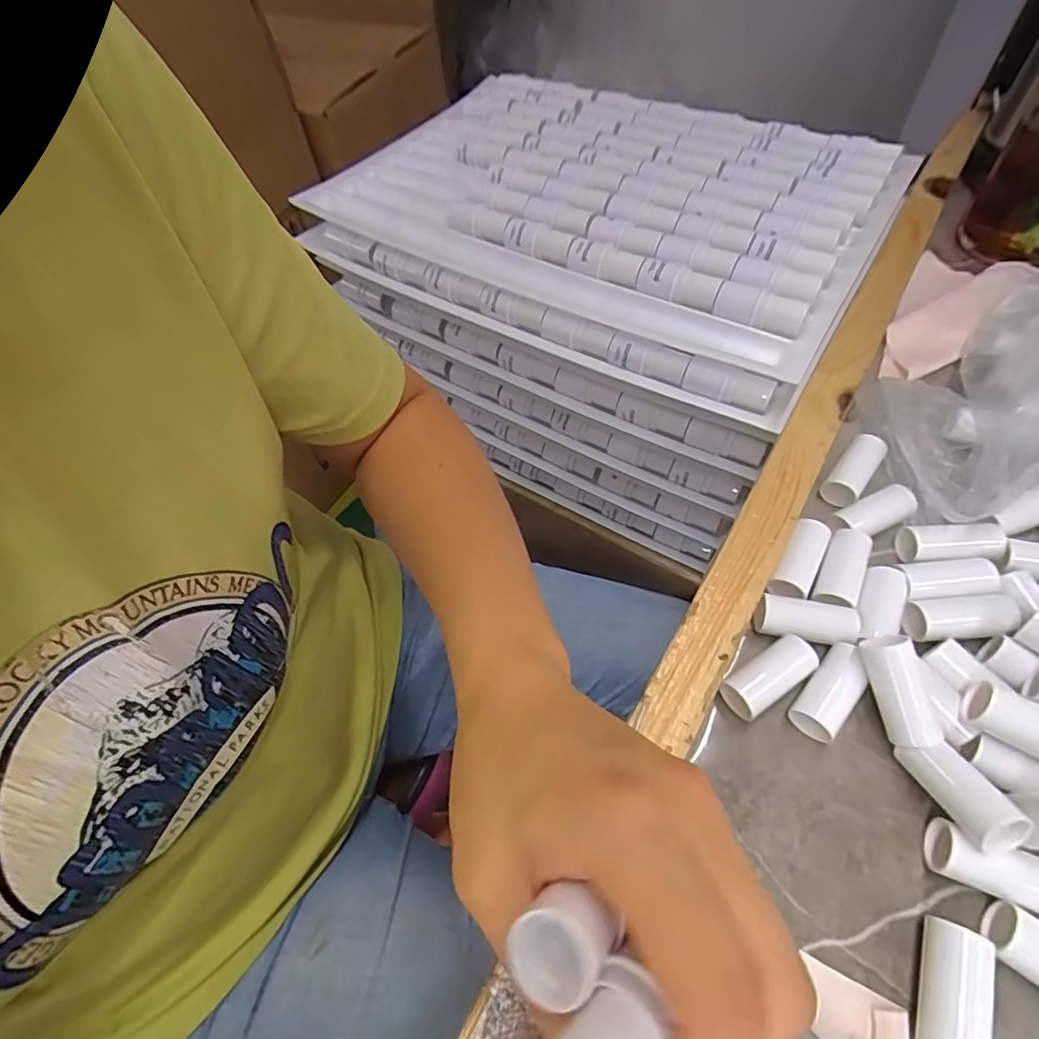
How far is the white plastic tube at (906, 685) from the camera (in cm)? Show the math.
Edge pixels: (883, 637), (919, 748)
Real size ≈ 5.3 cm
Size in pixels = √((919 − 883)² + (748 − 637)²) = 117 px
Focal length ≈ 540 px
Depth = focal length × real size ÷ size in pixels = 540 × 5.3 ÷ 117 = 24.5 cm
